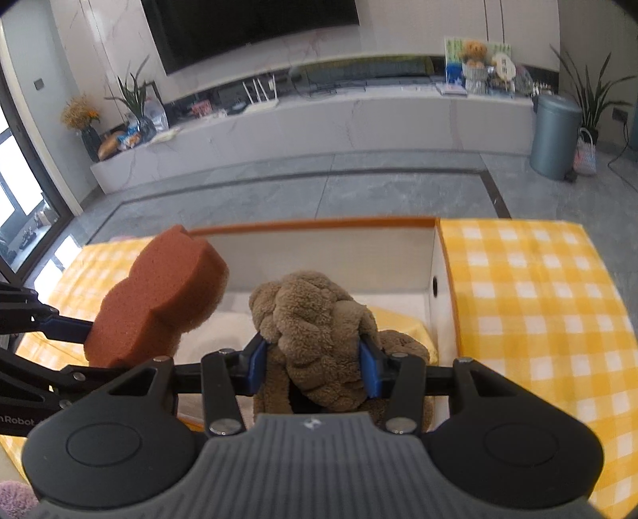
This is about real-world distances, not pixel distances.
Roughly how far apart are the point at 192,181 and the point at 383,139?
1171mm

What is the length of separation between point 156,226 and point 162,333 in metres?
1.528

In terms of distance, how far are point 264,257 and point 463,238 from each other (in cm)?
28.2

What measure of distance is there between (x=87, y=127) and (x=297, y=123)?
1.820 meters

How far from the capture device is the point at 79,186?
1947mm

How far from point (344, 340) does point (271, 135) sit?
64.04 inches

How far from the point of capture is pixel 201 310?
0.167 m

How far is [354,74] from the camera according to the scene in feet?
4.690

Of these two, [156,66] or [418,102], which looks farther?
[156,66]

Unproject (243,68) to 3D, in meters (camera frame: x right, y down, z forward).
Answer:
(-0.434, -1.199, 1.466)

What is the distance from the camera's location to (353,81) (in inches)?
57.68

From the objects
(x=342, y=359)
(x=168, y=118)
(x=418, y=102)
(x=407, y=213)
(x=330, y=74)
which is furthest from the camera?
(x=168, y=118)

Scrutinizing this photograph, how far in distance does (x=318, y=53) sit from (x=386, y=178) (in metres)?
0.842

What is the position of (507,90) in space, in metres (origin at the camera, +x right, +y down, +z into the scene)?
(1.012, -0.940, 1.126)

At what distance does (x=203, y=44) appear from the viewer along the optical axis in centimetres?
127.3

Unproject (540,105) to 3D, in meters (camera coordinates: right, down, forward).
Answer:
(1.059, -0.771, 0.946)

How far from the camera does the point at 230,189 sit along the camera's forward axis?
4.990 feet

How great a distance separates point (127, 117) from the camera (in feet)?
5.758

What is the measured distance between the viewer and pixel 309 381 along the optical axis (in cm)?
12.0

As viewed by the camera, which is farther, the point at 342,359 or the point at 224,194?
the point at 224,194

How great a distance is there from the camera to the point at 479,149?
1.322m

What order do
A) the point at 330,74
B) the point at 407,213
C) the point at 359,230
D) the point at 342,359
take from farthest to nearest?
the point at 330,74, the point at 407,213, the point at 359,230, the point at 342,359

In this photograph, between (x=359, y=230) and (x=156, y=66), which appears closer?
(x=359, y=230)
